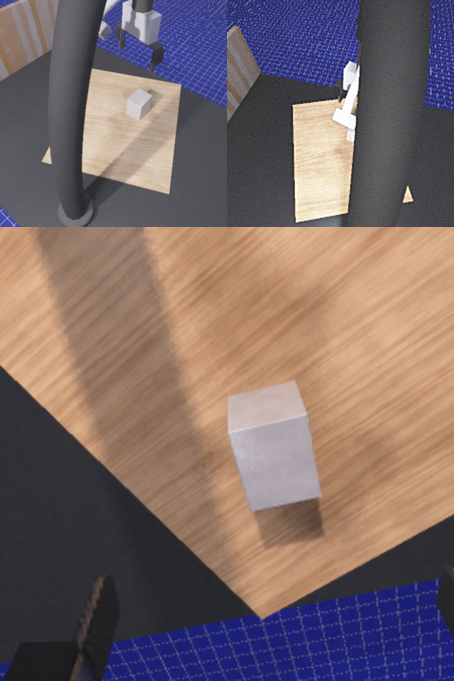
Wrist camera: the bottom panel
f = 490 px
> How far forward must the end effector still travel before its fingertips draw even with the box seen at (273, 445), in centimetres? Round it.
18
